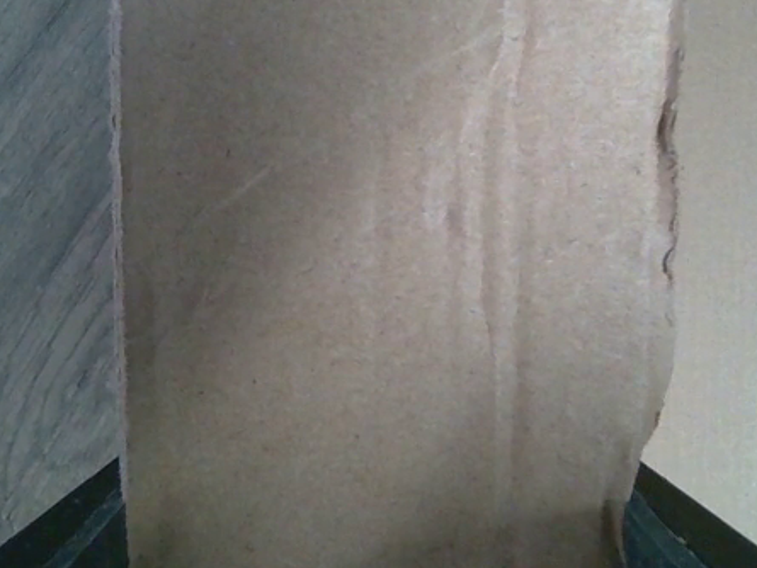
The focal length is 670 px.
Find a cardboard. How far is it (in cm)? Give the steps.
Location: (397, 41)
Endpoints: (121, 224), (671, 224)
Size in the image = 671 - 121 = 550 px
True size ≈ 5.6 cm
Depth = focal length · true size / size in the image = 670 · 5.6 / 550 = 6.8 cm
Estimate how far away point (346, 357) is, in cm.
6.9
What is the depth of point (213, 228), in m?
0.07
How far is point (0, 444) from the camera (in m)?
0.28
